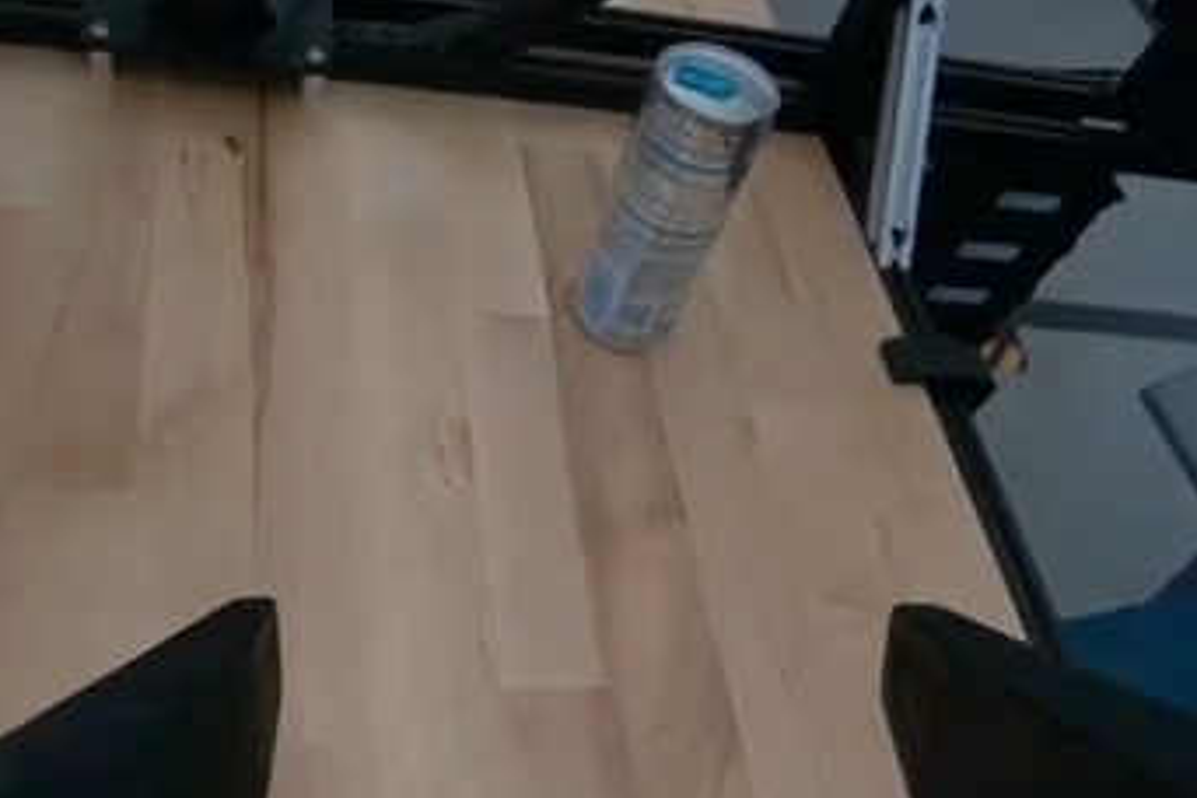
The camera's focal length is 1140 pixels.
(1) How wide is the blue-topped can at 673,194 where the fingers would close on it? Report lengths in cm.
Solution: About 5.0 cm
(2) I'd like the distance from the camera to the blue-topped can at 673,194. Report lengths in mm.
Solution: About 469 mm
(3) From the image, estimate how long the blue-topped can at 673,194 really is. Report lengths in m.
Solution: About 0.142 m
